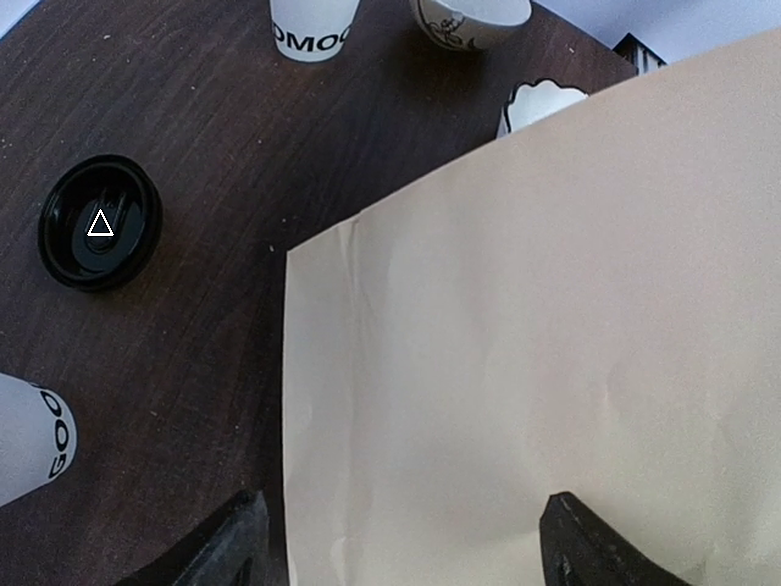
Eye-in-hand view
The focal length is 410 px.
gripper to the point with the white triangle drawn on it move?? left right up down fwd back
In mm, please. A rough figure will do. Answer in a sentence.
Expressed in the hand's own frame, the displacement to the point with the white triangle drawn on it is 202 mm to the left, 46 mm up and 157 mm forward.
